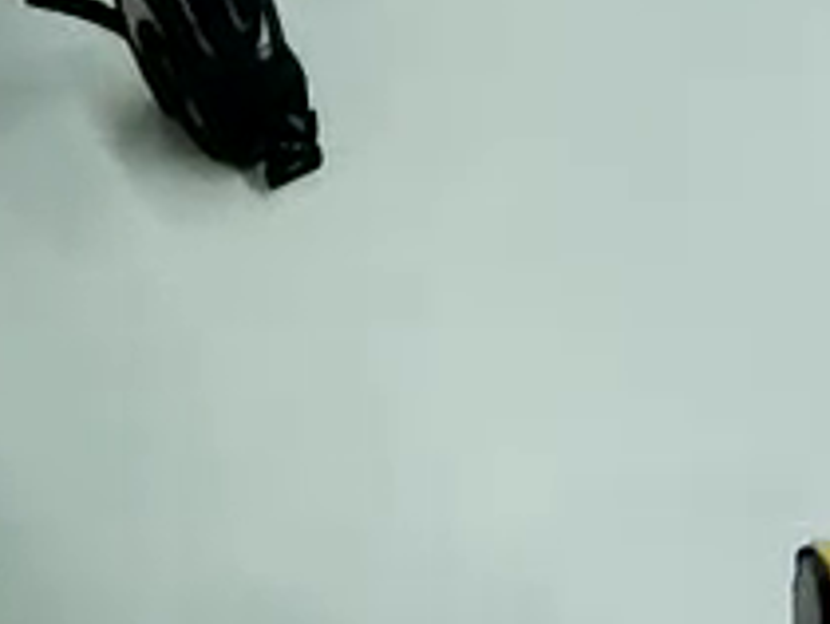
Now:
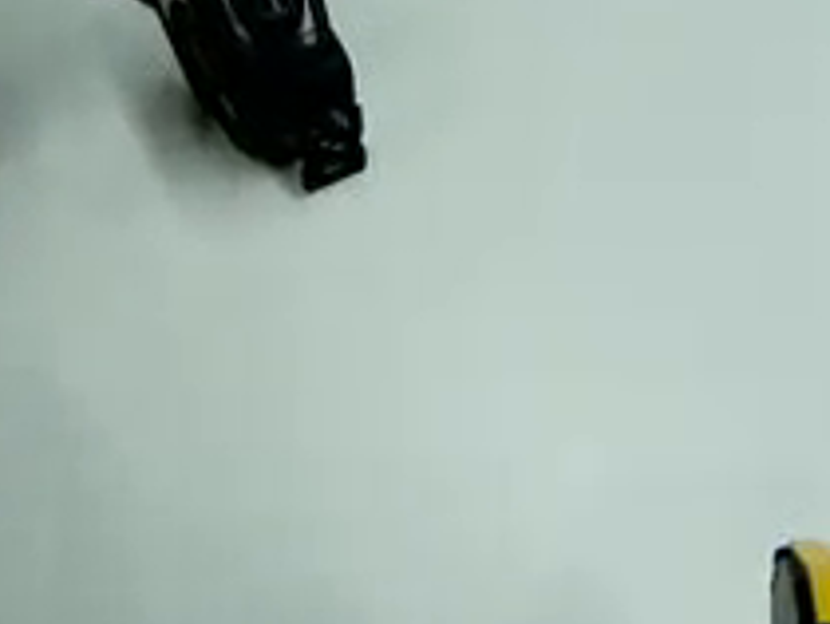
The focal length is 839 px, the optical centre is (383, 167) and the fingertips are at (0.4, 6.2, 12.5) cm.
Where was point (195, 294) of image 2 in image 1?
[168, 300]
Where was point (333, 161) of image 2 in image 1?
[293, 160]
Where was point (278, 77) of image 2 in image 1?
[240, 88]
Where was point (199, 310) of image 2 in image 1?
[179, 302]
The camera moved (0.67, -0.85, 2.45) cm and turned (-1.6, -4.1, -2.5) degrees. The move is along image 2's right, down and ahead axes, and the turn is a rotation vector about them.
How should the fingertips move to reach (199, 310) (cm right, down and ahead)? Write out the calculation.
Same point in image 1: (179, 302)
Lens distortion: small
Without the rotation = (179, 302) rotated by (1.6, 4.1, 2.5) degrees = (237, 269)
Parallax in y = 269 - 310 = -41 px
Pixels from centre = 269 - 167 = 102 px
Depth = (focal length × move down - pixels from centre × move ahead) / parallax = (839 × (-0.85) - 102 × 2.45) / (-41) = (-713.15 - 249.9) / (-41) = -963.05 / (-41) = 23.5 cm
Right of the camera ≈ -5.3 cm
Down from the camera ≈ 4.1 cm
Offset = (right, down, depth) - fingertips = (-5.3, 4.1, 23.5) - (0.4, 6.2, 12.5) = (-5.7, -2.1, 11.0) cm
Between the fingers? no
